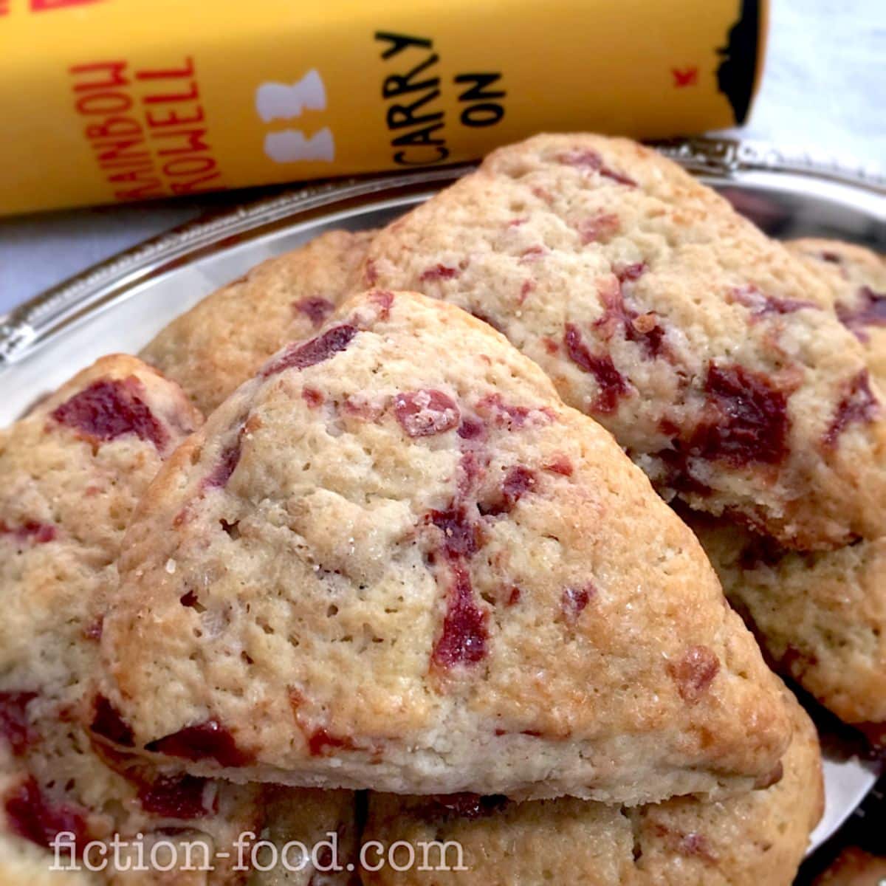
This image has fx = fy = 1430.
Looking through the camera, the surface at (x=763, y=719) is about 19.5 centimeters away.
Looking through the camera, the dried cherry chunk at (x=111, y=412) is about 22.5 centimeters away.
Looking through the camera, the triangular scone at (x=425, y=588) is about 18.8 centimeters away.
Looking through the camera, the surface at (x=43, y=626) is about 20.9 centimeters away.
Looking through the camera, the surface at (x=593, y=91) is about 28.6 centimeters away.
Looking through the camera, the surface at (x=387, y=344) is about 20.2 centimeters away.
